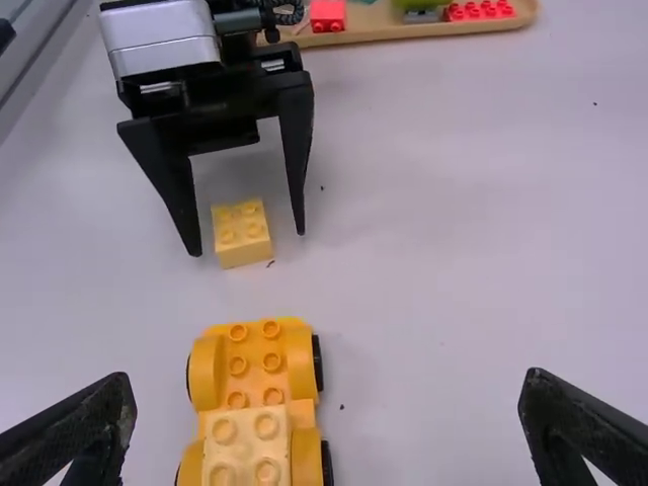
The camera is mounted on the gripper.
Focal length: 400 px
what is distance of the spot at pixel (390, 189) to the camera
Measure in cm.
Approximately 27.0 centimeters.

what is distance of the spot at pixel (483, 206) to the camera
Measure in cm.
Approximately 25.7 centimeters.

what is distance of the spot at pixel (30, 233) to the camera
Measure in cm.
Approximately 26.9 centimeters.

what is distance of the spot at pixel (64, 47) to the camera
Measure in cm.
Approximately 42.0 centimeters.

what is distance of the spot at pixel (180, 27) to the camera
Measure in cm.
Approximately 15.3 centimeters.

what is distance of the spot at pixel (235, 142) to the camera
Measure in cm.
Approximately 23.5 centimeters.

